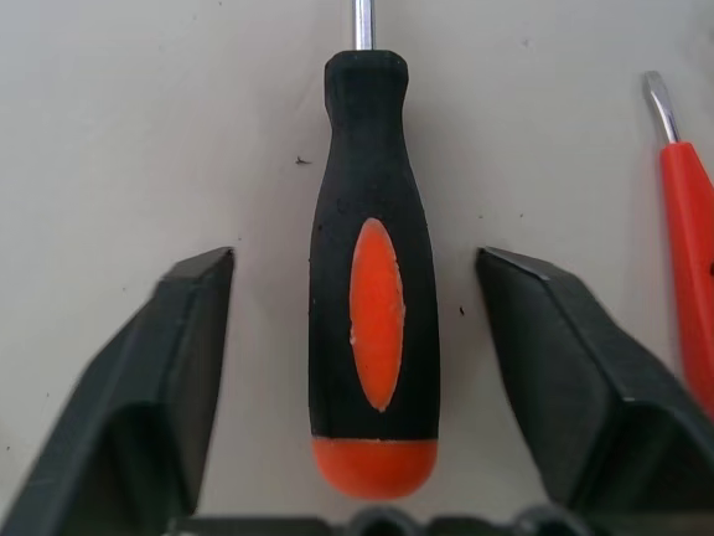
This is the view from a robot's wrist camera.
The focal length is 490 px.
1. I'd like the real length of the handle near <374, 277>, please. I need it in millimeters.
It measures roughly 81 mm.
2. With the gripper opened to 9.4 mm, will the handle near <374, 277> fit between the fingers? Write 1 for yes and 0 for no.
0
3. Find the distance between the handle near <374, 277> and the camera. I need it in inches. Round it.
The camera is 3 in from the handle near <374, 277>.
